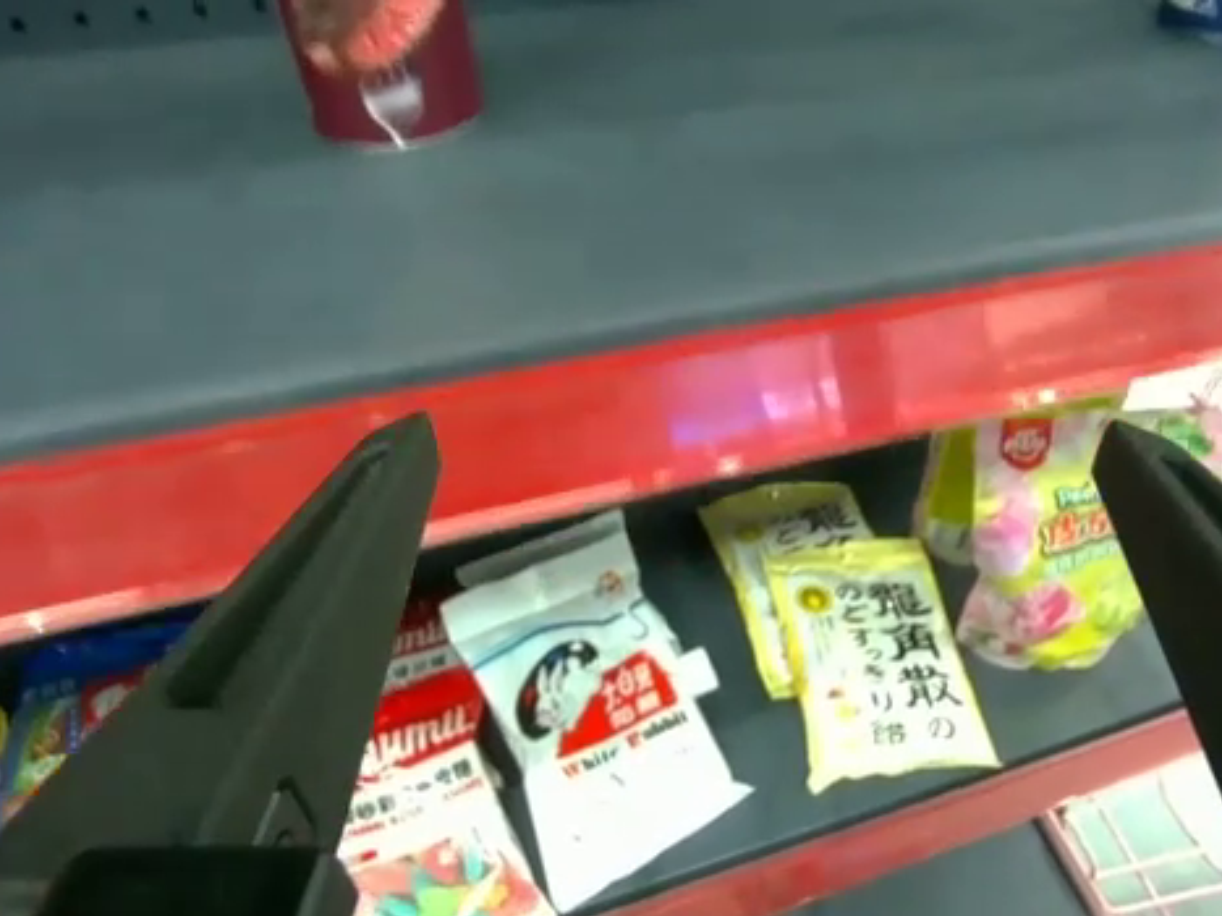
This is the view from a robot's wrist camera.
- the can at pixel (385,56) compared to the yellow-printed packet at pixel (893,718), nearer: The can.
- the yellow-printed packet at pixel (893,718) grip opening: 12 centimeters.
